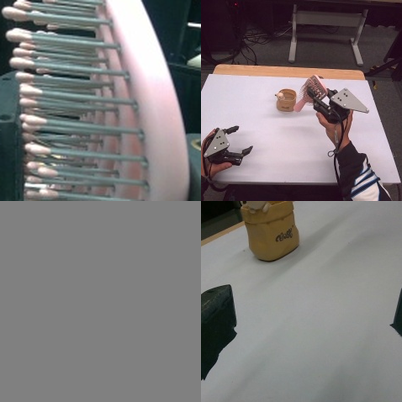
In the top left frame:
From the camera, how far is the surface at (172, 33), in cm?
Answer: 163.2 cm.
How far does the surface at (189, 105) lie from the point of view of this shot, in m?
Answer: 1.719 m.
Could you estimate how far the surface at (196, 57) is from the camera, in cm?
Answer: 133.5 cm.
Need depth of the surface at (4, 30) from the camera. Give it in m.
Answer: 1.367 m.
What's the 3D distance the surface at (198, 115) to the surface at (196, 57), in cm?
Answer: 46.0 cm.
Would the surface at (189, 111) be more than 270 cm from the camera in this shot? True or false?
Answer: False.
